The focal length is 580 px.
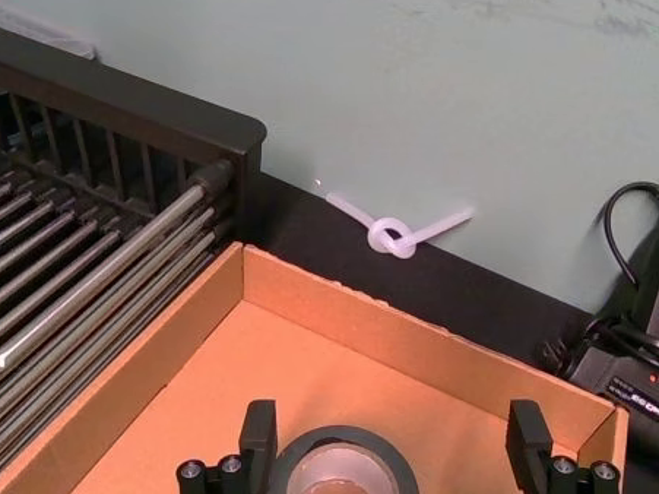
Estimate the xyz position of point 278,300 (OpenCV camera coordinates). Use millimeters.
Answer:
(-27, 28, 308)

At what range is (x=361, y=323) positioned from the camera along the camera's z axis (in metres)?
0.287

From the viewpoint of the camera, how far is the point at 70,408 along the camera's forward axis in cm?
22.3

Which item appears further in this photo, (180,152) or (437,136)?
(437,136)

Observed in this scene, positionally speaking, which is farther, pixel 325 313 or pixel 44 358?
pixel 325 313

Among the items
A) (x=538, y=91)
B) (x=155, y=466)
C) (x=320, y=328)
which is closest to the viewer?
(x=155, y=466)

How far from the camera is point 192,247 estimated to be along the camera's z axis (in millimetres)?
286

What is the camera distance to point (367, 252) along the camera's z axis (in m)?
0.361

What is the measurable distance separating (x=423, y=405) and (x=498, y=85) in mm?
165

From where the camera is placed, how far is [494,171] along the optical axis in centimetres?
31.5

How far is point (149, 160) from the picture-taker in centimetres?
31.2

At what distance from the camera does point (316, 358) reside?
296 millimetres

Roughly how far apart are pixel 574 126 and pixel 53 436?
26.3cm

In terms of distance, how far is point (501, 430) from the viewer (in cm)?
27.2

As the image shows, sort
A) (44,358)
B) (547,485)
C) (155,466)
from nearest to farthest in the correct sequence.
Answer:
1. (547,485)
2. (44,358)
3. (155,466)

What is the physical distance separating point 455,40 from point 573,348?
0.164 m

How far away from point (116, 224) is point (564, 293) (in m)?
0.266

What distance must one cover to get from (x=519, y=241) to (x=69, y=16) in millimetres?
363

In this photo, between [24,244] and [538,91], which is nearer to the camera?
[538,91]

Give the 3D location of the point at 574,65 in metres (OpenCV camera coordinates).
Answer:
(0.115, -0.086, 0.261)

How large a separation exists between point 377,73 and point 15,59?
0.197m

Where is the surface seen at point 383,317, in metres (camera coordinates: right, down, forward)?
(0.026, 0.034, 0.279)

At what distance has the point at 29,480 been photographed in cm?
21.1
